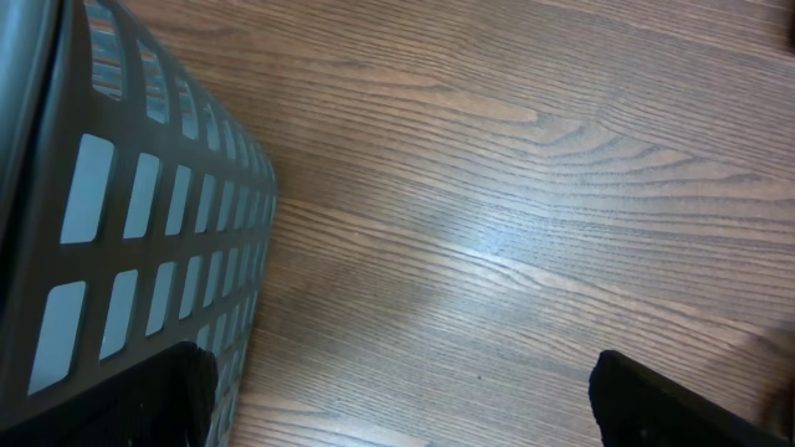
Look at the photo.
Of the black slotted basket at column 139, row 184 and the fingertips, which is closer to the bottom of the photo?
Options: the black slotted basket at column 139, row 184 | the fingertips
the fingertips
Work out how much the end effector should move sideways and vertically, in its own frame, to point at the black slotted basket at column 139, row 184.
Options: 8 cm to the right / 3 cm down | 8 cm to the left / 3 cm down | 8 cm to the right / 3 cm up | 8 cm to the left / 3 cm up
8 cm to the left / 3 cm up
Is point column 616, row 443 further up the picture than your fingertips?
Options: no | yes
no
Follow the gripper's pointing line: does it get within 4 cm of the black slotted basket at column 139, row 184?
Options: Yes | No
No
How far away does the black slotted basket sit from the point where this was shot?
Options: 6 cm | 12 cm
12 cm
